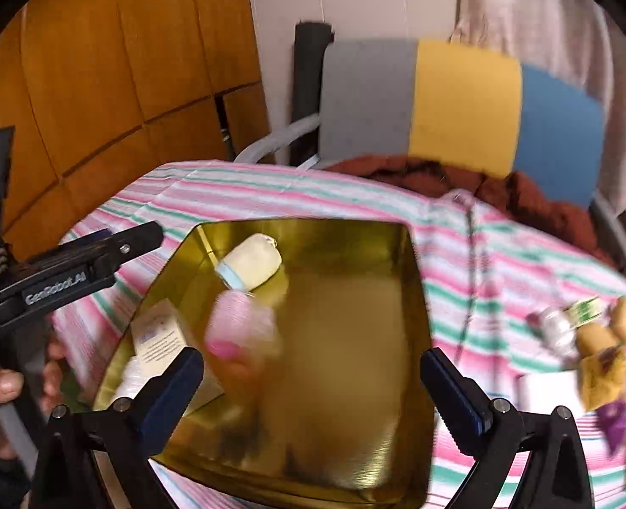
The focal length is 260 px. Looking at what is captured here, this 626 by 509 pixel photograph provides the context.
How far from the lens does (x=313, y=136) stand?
42.98 inches

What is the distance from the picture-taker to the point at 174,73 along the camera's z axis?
766 mm

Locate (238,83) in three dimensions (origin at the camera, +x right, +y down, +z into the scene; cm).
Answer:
(-37.7, -88.6, 109.6)

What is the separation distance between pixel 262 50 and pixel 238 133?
1.759 feet

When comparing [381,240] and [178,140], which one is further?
[178,140]

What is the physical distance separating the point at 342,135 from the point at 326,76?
10.36 inches

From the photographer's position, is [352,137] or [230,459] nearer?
[230,459]

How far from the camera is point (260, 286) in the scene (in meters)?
0.298

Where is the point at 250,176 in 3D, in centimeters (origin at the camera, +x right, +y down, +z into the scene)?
(-13.6, -17.2, 54.4)

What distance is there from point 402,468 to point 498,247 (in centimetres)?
31.5

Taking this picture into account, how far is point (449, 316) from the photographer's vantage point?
9.51 inches

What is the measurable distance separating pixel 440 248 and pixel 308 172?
310 millimetres

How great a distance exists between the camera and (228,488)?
0.115 meters

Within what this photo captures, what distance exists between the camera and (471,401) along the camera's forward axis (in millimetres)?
64

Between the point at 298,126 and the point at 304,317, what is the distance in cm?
83.1

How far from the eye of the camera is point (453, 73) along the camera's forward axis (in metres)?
0.619

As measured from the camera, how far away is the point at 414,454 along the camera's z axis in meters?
0.140

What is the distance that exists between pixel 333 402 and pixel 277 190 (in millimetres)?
381

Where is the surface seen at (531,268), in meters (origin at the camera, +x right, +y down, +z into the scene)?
(0.312, 0.012, 0.276)

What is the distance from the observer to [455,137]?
2.377 ft

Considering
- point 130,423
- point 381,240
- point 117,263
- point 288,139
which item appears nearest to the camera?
point 130,423

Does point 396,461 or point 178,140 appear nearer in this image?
point 396,461

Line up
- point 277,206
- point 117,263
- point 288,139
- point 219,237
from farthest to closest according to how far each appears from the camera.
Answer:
point 288,139
point 277,206
point 219,237
point 117,263
